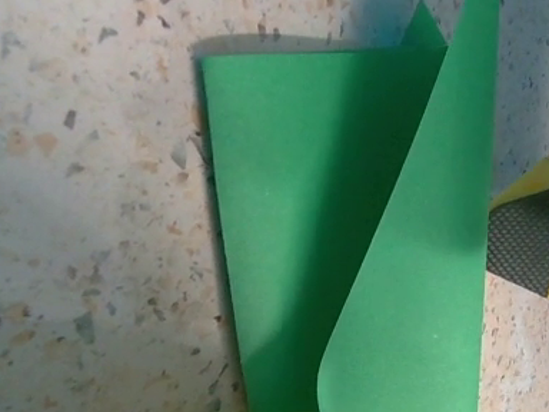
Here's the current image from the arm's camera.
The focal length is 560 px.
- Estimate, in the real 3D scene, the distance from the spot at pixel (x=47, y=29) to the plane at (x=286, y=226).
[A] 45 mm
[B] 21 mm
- A
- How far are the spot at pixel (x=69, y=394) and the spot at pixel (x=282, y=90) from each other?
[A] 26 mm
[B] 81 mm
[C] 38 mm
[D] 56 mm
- D
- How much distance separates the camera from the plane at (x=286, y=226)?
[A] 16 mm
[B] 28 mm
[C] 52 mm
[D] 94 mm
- D
